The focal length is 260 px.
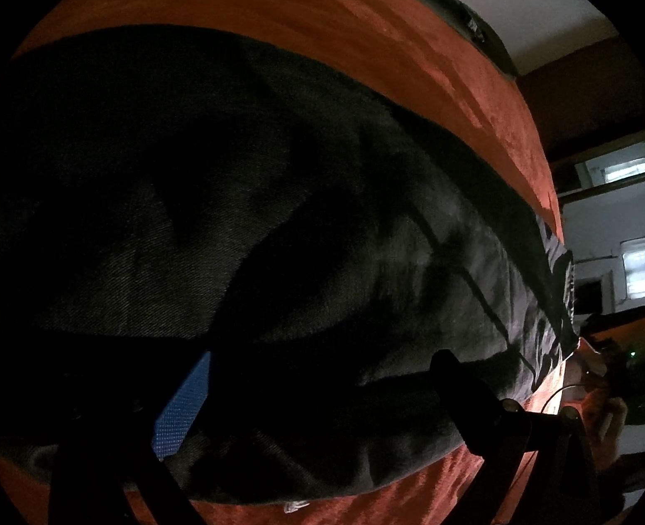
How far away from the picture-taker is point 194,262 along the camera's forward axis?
0.100 meters

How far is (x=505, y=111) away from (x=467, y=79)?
0.145 meters

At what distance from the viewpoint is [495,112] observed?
333mm

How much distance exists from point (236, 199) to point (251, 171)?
1.7cm

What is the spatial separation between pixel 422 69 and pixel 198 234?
33.0 cm

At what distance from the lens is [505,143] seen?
0.321 metres

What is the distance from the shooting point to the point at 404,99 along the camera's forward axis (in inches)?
8.09

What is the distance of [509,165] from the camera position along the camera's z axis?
0.309 metres

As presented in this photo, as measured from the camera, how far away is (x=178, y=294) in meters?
0.095

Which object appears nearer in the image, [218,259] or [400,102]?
[218,259]

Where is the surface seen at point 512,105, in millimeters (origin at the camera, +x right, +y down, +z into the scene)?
(473, -401, 411)

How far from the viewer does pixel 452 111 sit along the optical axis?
0.813ft

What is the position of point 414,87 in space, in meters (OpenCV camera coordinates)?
(0.100, -0.194, 0.219)

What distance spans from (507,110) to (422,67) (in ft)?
1.035

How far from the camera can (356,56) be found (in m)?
0.189

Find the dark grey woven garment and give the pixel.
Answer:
(284, 225)
